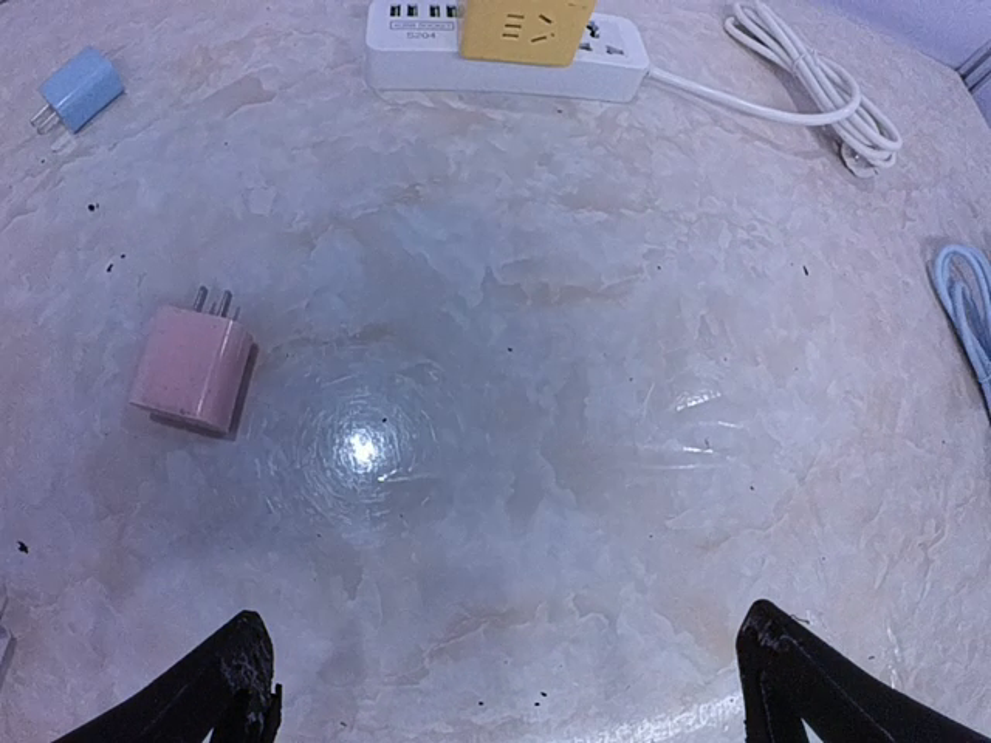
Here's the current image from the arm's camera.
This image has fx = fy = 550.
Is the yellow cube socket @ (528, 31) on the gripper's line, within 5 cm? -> no
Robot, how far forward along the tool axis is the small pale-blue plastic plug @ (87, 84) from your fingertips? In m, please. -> about 0.206 m
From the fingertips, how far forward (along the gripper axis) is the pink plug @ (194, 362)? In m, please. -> about 0.109 m
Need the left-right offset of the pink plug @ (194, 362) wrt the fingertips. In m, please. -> left: 0.117 m
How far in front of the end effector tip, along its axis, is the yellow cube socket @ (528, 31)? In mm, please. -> about 214 mm
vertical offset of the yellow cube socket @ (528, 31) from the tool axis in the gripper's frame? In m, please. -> up: 0.134 m
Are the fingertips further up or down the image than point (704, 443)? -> down
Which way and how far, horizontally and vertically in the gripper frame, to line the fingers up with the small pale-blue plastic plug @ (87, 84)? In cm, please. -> left: 23.2 cm, then up: 13.8 cm
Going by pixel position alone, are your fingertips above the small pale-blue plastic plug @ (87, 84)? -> no
